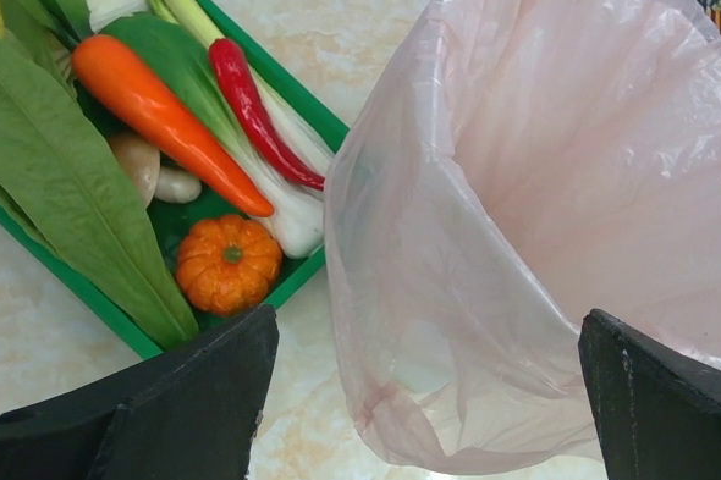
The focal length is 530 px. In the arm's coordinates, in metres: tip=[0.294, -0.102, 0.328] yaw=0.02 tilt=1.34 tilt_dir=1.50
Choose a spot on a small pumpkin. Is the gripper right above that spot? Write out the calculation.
Small pumpkin: at (229, 254)
Going straight down, the gripper lands at: (289, 442)
Offset right in the picture ≈ -0.065 m
Offset up in the picture ≈ 0.125 m
Picture right, in the arm's axes = (cos(yaw), sin(yaw)) = (cos(0.02), sin(0.02)) = (1.000, 0.020)
Picture up, in the arm's axes = (-sin(yaw), cos(yaw)) = (-0.020, 1.000)
Move = offset right × picture right + offset up × picture up = -0.065 × (1.000, 0.020) + 0.125 × (-0.020, 1.000) = (-0.068, 0.124) m
Goal = tip + move = (0.294, -0.102) + (-0.068, 0.124) = (0.226, 0.022) m
Length of the move = √((-0.068)² + 0.124²) = 0.141 m
Lined up (within 0.02 m)? 0.141 ≥ 0.02, so no
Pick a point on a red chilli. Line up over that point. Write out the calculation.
Red chilli: at (236, 82)
Going straight down, the gripper lands at: (289, 442)
Offset right in the picture ≈ -0.081 m
Offset up in the picture ≈ 0.256 m
Picture right, in the arm's axes = (cos(yaw), sin(yaw)) = (cos(0.02), sin(0.02)) = (1.000, 0.020)
Picture up, in the arm's axes = (-sin(yaw), cos(yaw)) = (-0.020, 1.000)
Move = offset right × picture right + offset up × picture up = -0.081 × (1.000, 0.020) + 0.256 × (-0.020, 1.000) = (-0.086, 0.254) m
Goal = tip + move = (0.294, -0.102) + (-0.086, 0.254) = (0.208, 0.152) m
Length of the move = √((-0.086)² + 0.254²) = 0.268 m
Already lined up (within 0.02 m)? 0.268 ≥ 0.02, so no
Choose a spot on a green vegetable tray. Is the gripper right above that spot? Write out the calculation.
Green vegetable tray: at (171, 216)
Going straight down, the gripper lands at: (289, 442)
Offset right in the picture ≈ -0.118 m
Offset up in the picture ≈ 0.174 m
Picture right, in the arm's axes = (cos(yaw), sin(yaw)) = (cos(0.02), sin(0.02)) = (1.000, 0.020)
Picture up, in the arm's axes = (-sin(yaw), cos(yaw)) = (-0.020, 1.000)
Move = offset right × picture right + offset up × picture up = -0.118 × (1.000, 0.020) + 0.174 × (-0.020, 1.000) = (-0.121, 0.172) m
Goal = tip + move = (0.294, -0.102) + (-0.121, 0.172) = (0.173, 0.070) m
Length of the move = √((-0.121)² + 0.172²) = 0.210 m
Lined up (within 0.02 m)? 0.210 ≥ 0.02, so no
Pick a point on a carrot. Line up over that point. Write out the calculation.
Carrot: at (121, 82)
Going straight down, the gripper lands at: (289, 442)
Offset right in the picture ≈ -0.154 m
Offset up in the picture ≈ 0.222 m
Picture right, in the arm's axes = (cos(yaw), sin(yaw)) = (cos(0.02), sin(0.02)) = (1.000, 0.020)
Picture up, in the arm's axes = (-sin(yaw), cos(yaw)) = (-0.020, 1.000)
Move = offset right × picture right + offset up × picture up = -0.154 × (1.000, 0.020) + 0.222 × (-0.020, 1.000) = (-0.158, 0.219) m
Goal = tip + move = (0.294, -0.102) + (-0.158, 0.219) = (0.136, 0.117) m
Length of the move = √((-0.158)² + 0.219²) = 0.270 m
Already lined up (within 0.02 m)? 0.270 ≥ 0.02, so no
